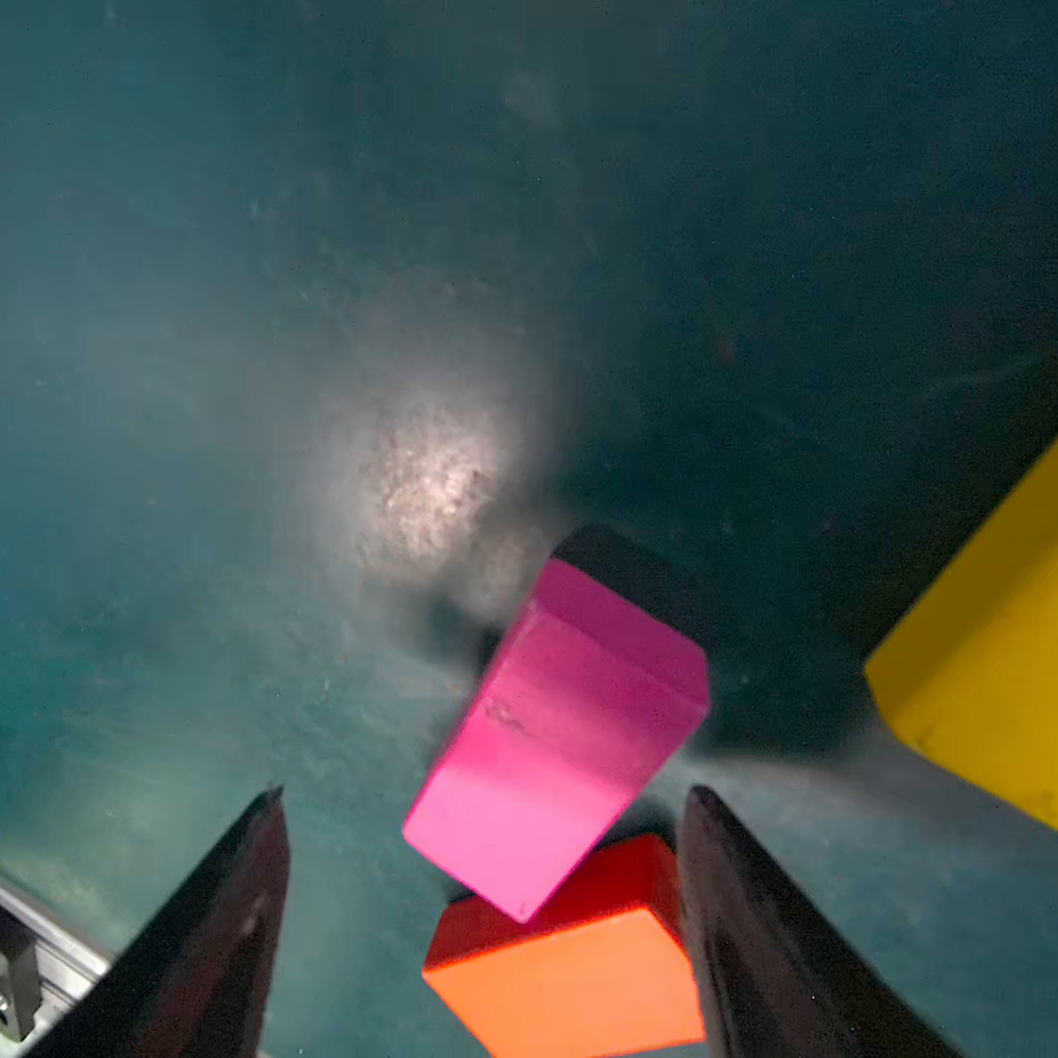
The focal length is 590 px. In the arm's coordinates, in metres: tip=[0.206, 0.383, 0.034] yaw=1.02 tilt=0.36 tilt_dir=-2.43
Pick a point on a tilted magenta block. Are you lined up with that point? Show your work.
Tilted magenta block: at (556, 732)
Spot straight below the gripper: (488, 805)
Offset right in the picture ≈ 0.011 m
Offset up in the picture ≈ 0.018 m
Picture right, in the arm's axes = (cos(yaw), sin(yaw)) = (cos(1.02), sin(1.02)) = (0.523, 0.852)
Picture up, in the arm's axes = (-sin(yaw), cos(yaw)) = (-0.852, 0.523)
Move = offset right × picture right + offset up × picture up = 0.011 × (0.523, 0.852) + 0.018 × (-0.852, 0.523) = (-0.010, 0.019) m
New position = tip + move = (0.206, 0.383) + (-0.010, 0.019) = (0.196, 0.402) m
Length of the move = √((-0.010)² + 0.019²) = 0.021 m
Lined up (within 0.02 m)? 0.021 ≥ 0.02, so no
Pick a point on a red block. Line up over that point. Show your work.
Red block: at (566, 954)
Spot straight below the gripper: (488, 805)
Offset right in the picture ≈ 0.015 m
Offset up in the picture ≈ -0.030 m
Picture right, in the arm's axes = (cos(yaw), sin(yaw)) = (cos(1.02), sin(1.02)) = (0.523, 0.852)
Picture up, in the arm's axes = (-sin(yaw), cos(yaw)) = (-0.852, 0.523)
Move = offset right × picture right + offset up × picture up = 0.015 × (0.523, 0.852) + (-0.030) × (-0.852, 0.523) = (0.033, -0.003) m
New position = tip + move = (0.206, 0.383) + (0.033, -0.003) = (0.239, 0.380) m
Length of the move = √(0.033² + (-0.003)²) = 0.033 m
Lined up before the move (within 0.02 m)? 0.033 ≥ 0.02, so no
